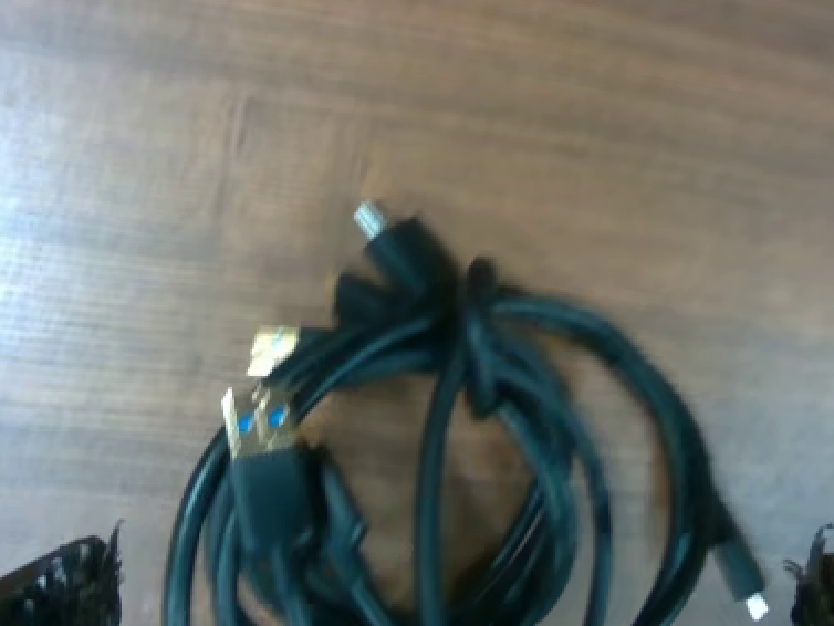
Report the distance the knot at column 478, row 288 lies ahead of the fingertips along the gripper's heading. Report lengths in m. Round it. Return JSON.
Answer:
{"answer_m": 0.10}
